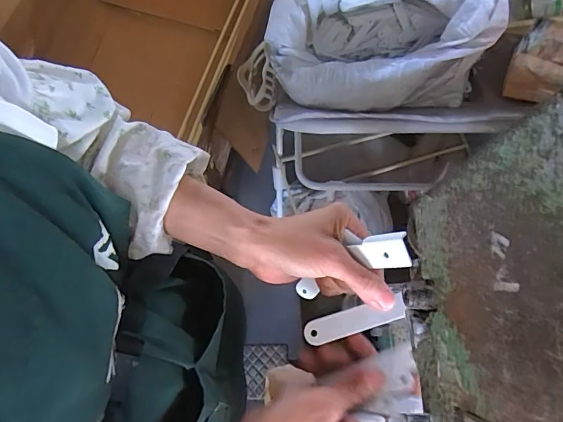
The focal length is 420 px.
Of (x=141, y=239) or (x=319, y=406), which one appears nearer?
(x=319, y=406)

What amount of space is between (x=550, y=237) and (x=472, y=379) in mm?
68

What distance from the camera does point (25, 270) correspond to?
0.654 feet

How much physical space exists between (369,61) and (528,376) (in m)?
0.581

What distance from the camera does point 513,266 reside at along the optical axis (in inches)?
4.61

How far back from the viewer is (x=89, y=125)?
0.343 m

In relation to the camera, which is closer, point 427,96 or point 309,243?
point 309,243

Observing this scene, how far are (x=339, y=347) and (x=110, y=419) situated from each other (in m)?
0.207

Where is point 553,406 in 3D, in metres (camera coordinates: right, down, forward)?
(0.064, 0.046, 0.105)

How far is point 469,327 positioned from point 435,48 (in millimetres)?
589

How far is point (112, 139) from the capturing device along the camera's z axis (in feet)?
1.157

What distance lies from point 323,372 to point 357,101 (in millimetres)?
420

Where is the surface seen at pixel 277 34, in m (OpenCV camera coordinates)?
(-0.006, -0.294, 0.673)

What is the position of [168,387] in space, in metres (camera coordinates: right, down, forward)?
(-0.110, 0.168, 0.432)

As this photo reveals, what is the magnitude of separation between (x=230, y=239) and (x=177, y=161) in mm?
79

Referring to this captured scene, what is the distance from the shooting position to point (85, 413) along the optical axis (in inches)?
10.04

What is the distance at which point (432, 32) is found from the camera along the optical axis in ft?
2.476

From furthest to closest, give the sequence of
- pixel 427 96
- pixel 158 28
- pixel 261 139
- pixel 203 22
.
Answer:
pixel 203 22 → pixel 158 28 → pixel 261 139 → pixel 427 96

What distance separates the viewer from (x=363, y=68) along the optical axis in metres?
0.620

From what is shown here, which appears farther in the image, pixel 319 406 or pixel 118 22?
pixel 118 22

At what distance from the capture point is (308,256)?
318mm

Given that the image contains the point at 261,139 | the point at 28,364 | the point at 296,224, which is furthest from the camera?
the point at 261,139

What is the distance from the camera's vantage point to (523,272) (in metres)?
0.112
